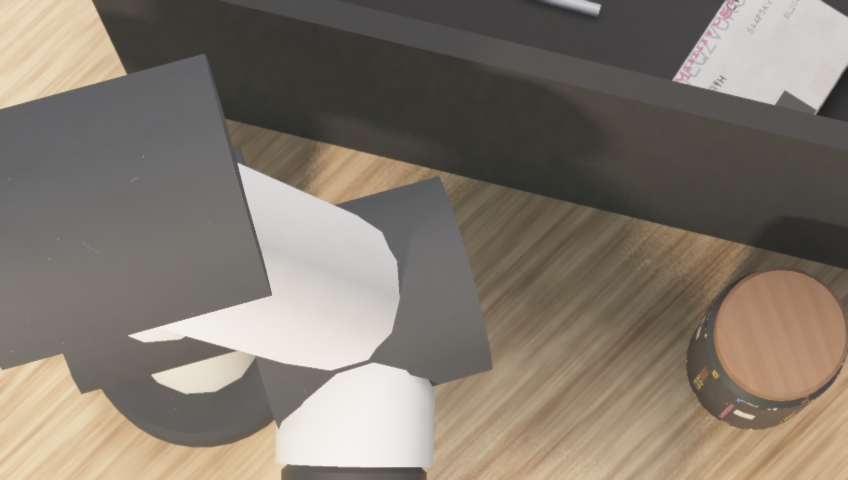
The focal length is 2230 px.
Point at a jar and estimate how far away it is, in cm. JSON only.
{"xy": [767, 348], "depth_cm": 106.4}
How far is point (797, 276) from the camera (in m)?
1.071
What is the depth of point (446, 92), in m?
1.042
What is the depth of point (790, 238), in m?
1.151
